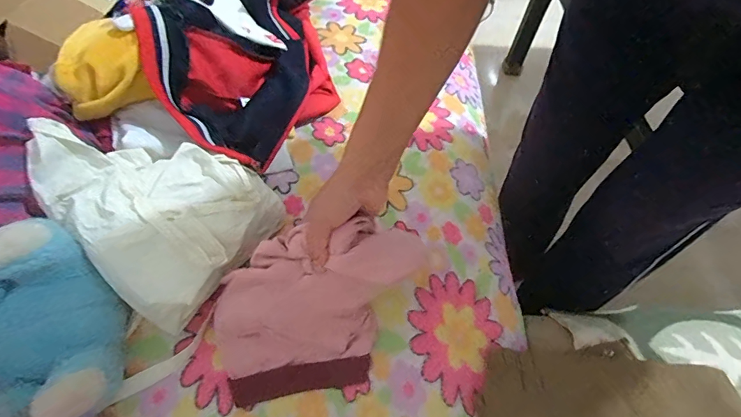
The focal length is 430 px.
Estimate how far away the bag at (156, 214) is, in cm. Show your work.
Edges: (28, 119), (211, 294)
Physical size ~ 28.6 cm
Apparent size = sqrt((211 - 28)**2 + (294 - 119)**2) = 253 px
Distance = focal length * physical size / apparent size = 430 * 28.6 / 253 = 48.6 cm
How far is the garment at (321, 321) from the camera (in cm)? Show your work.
Edges: (215, 303), (429, 257)
Physical size ~ 24.0 cm
Apparent size = sqrt((429 - 215)**2 + (303 - 257)**2) = 219 px
Distance = focal length * physical size / apparent size = 430 * 24.0 / 219 = 47.1 cm
